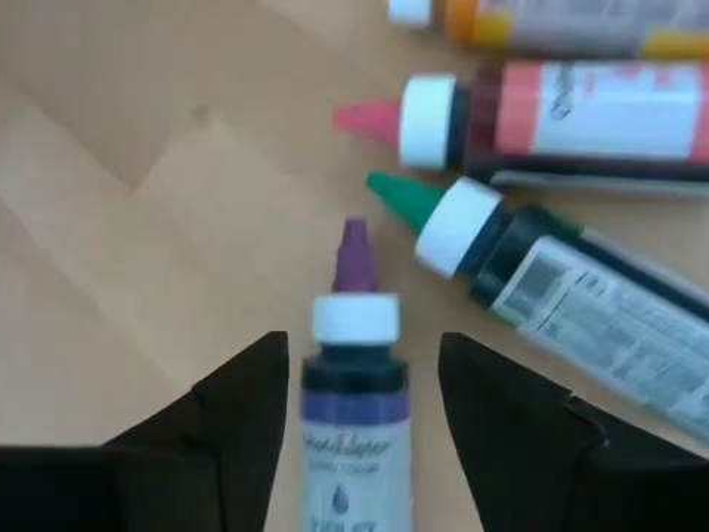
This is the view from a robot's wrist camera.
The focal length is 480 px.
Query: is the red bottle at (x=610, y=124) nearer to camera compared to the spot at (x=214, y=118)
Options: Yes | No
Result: Yes
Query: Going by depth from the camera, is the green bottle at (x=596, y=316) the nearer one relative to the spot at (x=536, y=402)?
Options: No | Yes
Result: No
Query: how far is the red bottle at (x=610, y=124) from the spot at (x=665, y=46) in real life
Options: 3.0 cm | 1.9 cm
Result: 3.0 cm
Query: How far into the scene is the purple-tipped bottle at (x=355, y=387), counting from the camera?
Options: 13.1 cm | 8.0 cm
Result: 13.1 cm
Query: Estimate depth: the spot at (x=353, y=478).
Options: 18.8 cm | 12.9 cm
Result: 12.9 cm
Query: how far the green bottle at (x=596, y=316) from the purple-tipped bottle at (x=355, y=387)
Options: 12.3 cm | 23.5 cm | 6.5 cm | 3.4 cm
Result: 6.5 cm
